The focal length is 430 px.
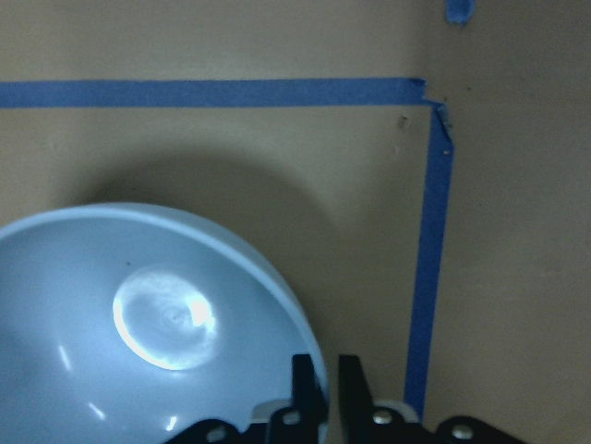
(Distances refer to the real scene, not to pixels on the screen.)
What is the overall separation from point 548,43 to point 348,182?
84mm

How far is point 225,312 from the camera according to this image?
180 millimetres

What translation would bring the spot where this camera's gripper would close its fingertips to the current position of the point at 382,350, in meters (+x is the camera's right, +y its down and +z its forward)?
(0.025, -0.002, 0.030)

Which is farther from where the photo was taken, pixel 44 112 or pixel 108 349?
pixel 108 349

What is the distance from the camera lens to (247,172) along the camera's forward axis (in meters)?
0.17

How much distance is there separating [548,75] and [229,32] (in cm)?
11.5

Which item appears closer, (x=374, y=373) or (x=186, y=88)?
(x=186, y=88)

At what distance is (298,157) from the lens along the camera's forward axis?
0.17 meters

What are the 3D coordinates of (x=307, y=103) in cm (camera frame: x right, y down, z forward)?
(0.3, -4.5, 15.9)

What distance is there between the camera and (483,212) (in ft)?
0.55

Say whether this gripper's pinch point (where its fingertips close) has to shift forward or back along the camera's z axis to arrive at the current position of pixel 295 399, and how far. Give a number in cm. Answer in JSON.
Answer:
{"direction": "back", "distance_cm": 3.4}

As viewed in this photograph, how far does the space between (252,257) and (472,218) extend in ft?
0.29

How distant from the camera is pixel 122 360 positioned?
191 mm

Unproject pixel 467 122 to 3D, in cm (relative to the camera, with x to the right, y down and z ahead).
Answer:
(6.3, -3.7, 15.8)

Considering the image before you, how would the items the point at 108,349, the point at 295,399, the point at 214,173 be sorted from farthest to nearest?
1. the point at 108,349
2. the point at 214,173
3. the point at 295,399

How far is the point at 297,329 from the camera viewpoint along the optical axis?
0.547ft

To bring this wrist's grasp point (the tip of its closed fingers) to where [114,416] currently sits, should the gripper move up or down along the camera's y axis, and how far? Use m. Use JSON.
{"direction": "down", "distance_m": 0.027}

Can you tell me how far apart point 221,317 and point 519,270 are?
0.411 feet

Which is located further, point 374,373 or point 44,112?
point 374,373

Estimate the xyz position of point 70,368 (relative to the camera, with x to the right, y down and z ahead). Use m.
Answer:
(-0.098, 0.062, 0.184)

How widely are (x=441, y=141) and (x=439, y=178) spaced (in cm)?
1.4

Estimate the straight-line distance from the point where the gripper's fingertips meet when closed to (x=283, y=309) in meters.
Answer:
0.03

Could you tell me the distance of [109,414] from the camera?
0.616 feet

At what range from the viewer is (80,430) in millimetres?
182

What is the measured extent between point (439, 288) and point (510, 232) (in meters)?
0.04

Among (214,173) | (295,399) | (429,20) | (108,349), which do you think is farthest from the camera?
(108,349)

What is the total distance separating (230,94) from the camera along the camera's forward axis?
0.16m
